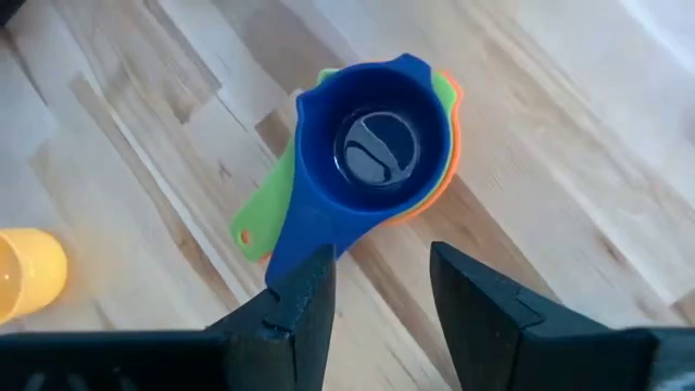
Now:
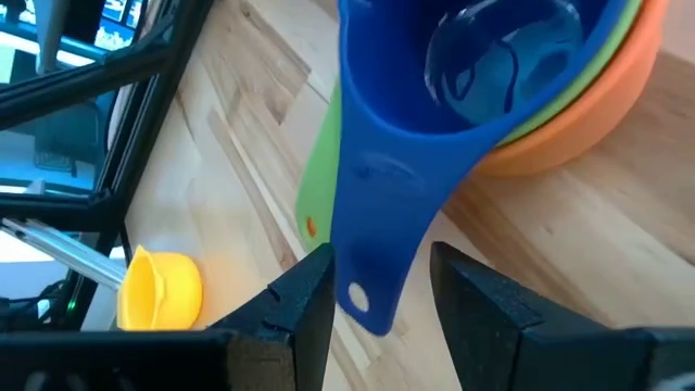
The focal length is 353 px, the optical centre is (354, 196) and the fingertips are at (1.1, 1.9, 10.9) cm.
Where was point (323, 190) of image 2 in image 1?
[264, 214]
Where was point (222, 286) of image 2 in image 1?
[96, 262]
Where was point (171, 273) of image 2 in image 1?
[32, 252]
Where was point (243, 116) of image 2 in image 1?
[132, 101]
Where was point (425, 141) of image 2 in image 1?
[347, 213]
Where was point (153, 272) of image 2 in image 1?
[15, 253]
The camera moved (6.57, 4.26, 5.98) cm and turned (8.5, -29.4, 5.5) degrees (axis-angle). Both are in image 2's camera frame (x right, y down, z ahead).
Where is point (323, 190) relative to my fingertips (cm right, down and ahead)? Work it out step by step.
Same point in image 1: (264, 214)
Lens distortion: small
Without the rotation = (264, 214) rotated by (-8.5, 29.4, -5.5) degrees = (454, 268)
Disparity in x = 454 - 323 = 131 px
Pixels from centre = 454 - 354 = 100 px
Depth = (focal length · move right - pixels from centre · move ahead) / disparity = (353 · 6.57 - 100 · 5.98) / 131 = (2319.21 - 598) / 131 = 1721.21 / 131 = 13.1 cm
Right of the camera = (x - centre x) · depth / focal length = (323 - 354) · 13.1 / 353 = -1.2 cm
Down from the camera = (y - centre y) · depth / focal length = (190 - 196) · 13.1 / 353 = -0.2 cm
From the fingertips = (right, down, depth) - fingertips = (-1.2, -0.2, 13.1) - (1.1, 1.9, 10.9) = (-2.3, -2.1, 2.2) cm
Would the fingertips close on that exact spot? no
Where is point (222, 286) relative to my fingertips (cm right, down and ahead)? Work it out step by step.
Same point in image 1: (96, 262)
Lens distortion: small
Without the rotation = (96, 262) rotated by (-8.5, 29.4, -5.5) degrees = (316, 314)
Disparity in x = 316 - 222 = 94 px
Pixels from centre = 316 - 354 = -38 px
Depth = (focal length · move right - pixels from centre · move ahead) / disparity = (353 · 6.57 - (-38) · 5.98) / 94 = (2319.21 - (-227.24)) / 94 = 2546.45 / 94 = 27.1 cm
Right of the camera = (x - centre x) · depth / focal length = (222 - 354) · 27.1 / 353 = -10.1 cm
Down from the camera = (y - centre y) · depth / focal length = (286 - 196) · 27.1 / 353 = 6.9 cm
From the fingertips = (right, down, depth) - fingertips = (-10.1, 6.9, 27.1) - (1.1, 1.9, 10.9) = (-11.2, 5.0, 16.2) cm
Would the fingertips close on that exact spot? no
